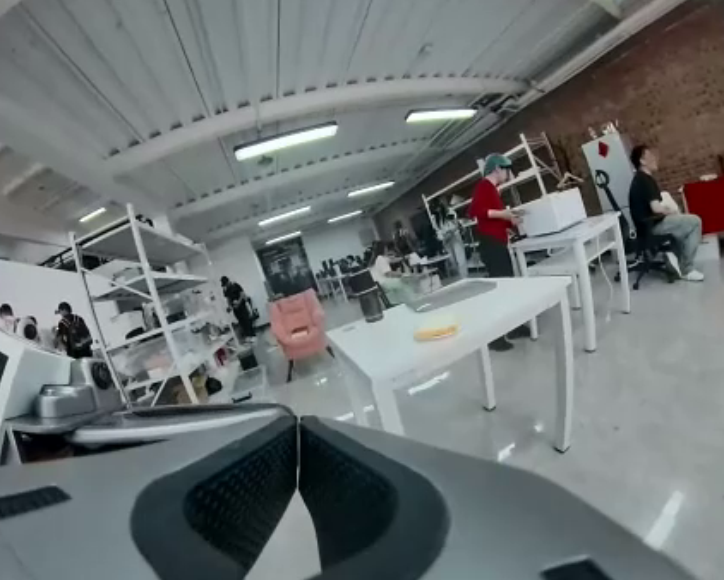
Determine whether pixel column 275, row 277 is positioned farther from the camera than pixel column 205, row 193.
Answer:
yes
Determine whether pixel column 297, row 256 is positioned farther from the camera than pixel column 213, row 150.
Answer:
yes
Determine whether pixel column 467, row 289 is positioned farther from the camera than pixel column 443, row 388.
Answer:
no
